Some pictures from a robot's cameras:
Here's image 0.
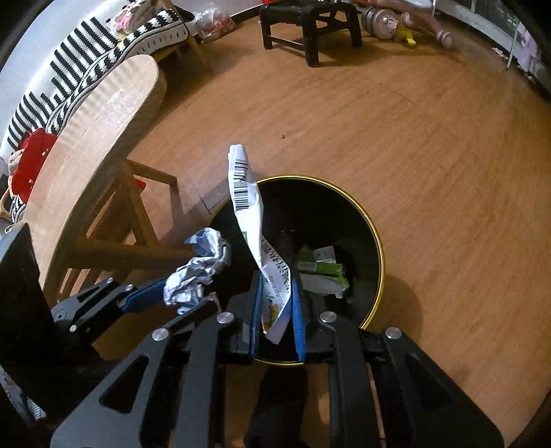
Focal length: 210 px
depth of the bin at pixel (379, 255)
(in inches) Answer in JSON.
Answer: {"value_in": 8.9}
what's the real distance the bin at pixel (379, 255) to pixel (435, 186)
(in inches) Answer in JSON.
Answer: {"value_in": 16.7}
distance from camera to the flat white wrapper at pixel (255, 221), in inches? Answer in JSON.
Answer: {"value_in": 4.2}
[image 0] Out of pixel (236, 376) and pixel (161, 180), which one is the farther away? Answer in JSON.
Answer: {"value": "pixel (161, 180)"}
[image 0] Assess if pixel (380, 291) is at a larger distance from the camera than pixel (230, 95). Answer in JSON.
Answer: {"value": false}
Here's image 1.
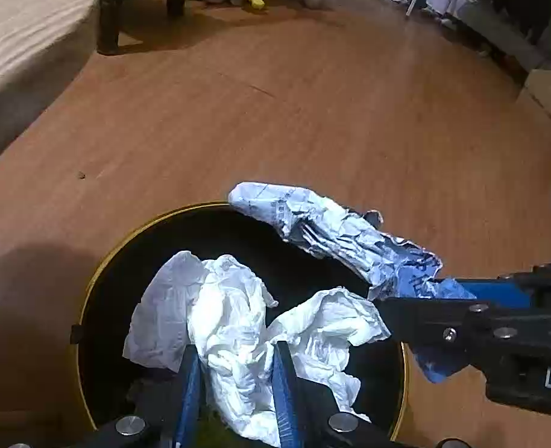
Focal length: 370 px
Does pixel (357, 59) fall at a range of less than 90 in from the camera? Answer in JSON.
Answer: {"value": true}
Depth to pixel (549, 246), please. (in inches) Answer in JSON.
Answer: {"value_in": 37.6}
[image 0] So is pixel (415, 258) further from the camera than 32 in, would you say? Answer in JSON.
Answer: {"value": false}
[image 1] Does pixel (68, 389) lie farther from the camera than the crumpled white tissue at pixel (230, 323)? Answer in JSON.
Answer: {"value": true}
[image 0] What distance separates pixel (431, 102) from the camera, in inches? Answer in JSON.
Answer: {"value_in": 21.1}
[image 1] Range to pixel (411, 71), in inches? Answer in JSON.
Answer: {"value_in": 52.7}
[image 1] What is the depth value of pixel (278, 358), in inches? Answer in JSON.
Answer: {"value_in": 4.2}
